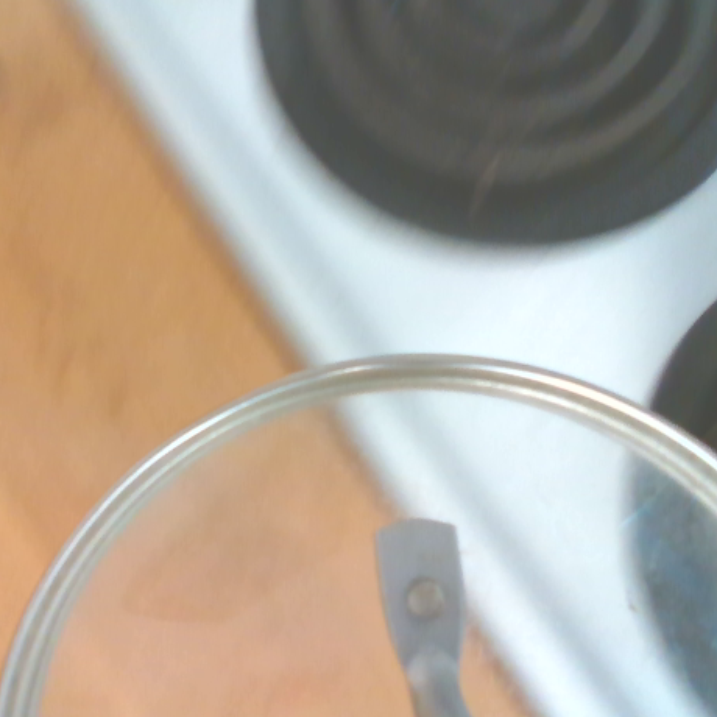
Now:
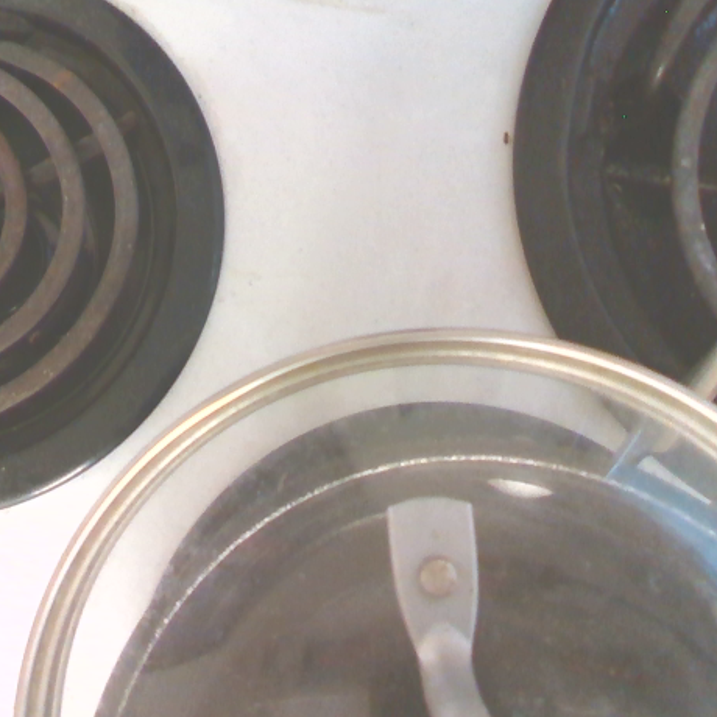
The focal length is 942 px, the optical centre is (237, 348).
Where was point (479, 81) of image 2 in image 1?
out of view
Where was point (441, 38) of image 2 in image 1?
out of view
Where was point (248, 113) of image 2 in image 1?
out of view
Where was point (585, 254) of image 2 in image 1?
out of view
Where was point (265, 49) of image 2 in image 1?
out of view
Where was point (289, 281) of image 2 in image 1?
out of view
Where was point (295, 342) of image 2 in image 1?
out of view
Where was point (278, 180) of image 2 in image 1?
out of view
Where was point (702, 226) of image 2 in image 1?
out of view
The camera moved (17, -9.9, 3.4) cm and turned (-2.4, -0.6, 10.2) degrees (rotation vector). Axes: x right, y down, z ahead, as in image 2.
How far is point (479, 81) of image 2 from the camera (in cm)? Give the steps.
In image 1: out of view, so can't triangulate
Depth by eye ~ 30.3 cm
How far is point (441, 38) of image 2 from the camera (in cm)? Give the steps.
In image 1: out of view, so can't triangulate
Depth by eye ~ 30.6 cm
